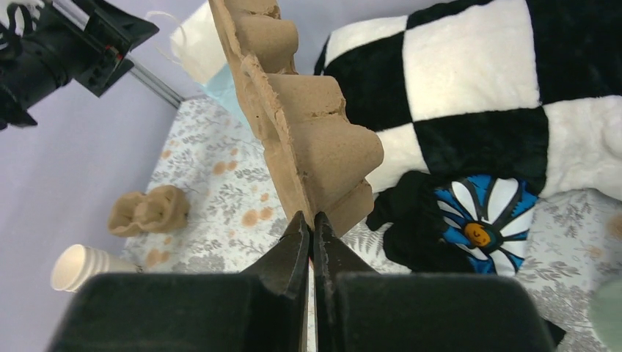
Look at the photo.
**Question:** Camera-to-brown pulp cup carrier at (x=308, y=124) range?
(a) 0.10 metres
(b) 0.22 metres
(c) 0.15 metres
(d) 0.07 metres
**Answer:** c

**Question:** Depth reading at the spot at (x=51, y=229)?
(a) 1.38 metres
(b) 0.71 metres
**Answer:** b

**Question:** For this image, determine the depth of the spot at (x=430, y=180).
(a) 0.43 metres
(b) 0.21 metres
(c) 0.88 metres
**Answer:** a

**Question:** Along the viewing direction, how far away is the spot at (x=210, y=177)?
(a) 0.48 metres
(b) 0.79 metres
**Answer:** b

**Question:** Check if the spot at (x=21, y=59) is closer to camera than the spot at (x=204, y=171).
(a) No
(b) Yes
**Answer:** b

**Question:** For the log: distance between the spot at (x=204, y=171) and the brown pulp cup carrier at (x=308, y=124)?
(a) 0.38 metres
(b) 0.20 metres
(c) 0.71 metres
**Answer:** c

**Question:** How far do you reckon the spot at (x=210, y=177) is from the spot at (x=51, y=229)?
(a) 0.23 metres
(b) 0.36 metres
**Answer:** b

